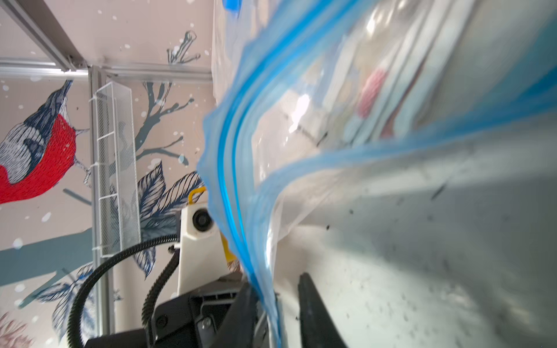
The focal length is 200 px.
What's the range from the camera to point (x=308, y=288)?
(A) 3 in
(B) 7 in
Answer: A
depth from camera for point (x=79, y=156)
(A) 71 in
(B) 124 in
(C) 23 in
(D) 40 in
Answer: C
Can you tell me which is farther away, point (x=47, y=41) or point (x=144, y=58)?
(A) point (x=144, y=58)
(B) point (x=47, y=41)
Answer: A
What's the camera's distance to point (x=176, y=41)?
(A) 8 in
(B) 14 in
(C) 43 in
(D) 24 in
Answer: D
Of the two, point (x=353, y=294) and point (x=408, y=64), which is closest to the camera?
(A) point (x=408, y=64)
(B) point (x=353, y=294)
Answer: A
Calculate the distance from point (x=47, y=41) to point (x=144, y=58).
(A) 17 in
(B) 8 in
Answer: B
